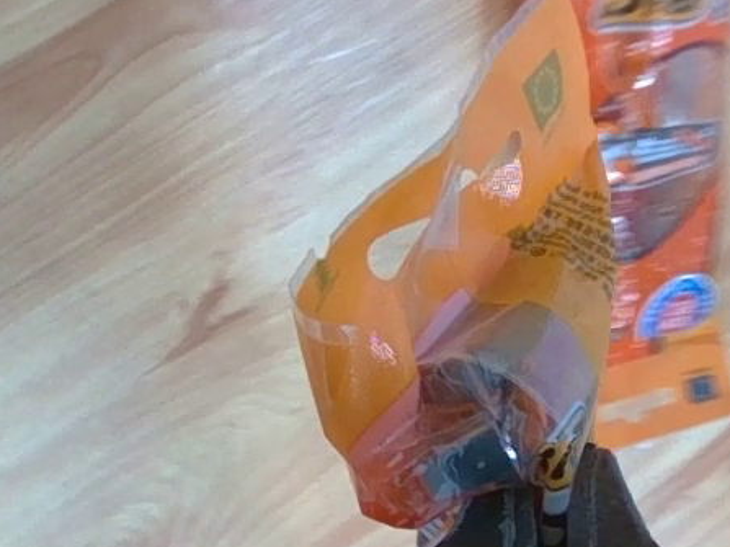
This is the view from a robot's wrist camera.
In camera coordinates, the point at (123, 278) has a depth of 9.9 inches.
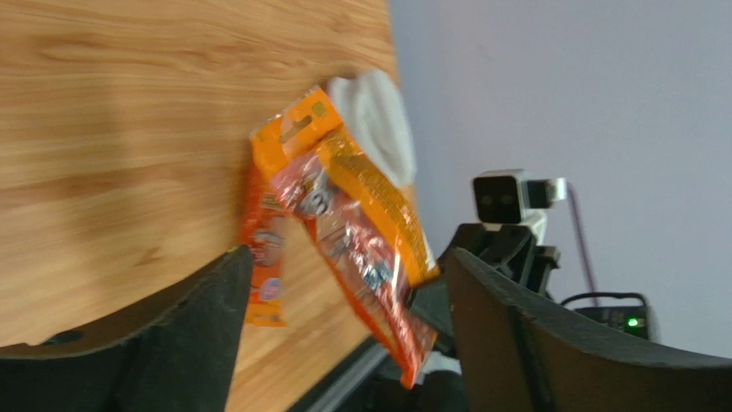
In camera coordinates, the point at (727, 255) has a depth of 24.6 inches.
